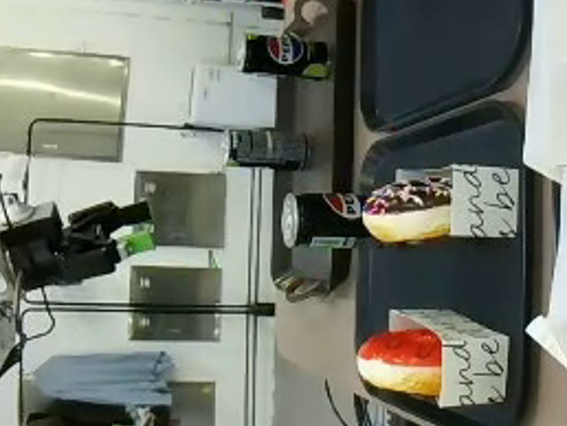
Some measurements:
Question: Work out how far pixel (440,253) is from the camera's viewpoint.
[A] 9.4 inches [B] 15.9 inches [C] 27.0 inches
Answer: [C]

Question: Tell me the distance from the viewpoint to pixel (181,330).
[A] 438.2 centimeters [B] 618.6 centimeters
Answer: [A]

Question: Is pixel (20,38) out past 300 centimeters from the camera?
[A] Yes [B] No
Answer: [A]

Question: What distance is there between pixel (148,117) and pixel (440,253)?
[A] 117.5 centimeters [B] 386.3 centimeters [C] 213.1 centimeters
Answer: [B]

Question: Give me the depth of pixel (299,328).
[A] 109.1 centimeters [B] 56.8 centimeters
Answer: [A]

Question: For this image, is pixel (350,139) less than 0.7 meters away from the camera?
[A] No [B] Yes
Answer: [A]

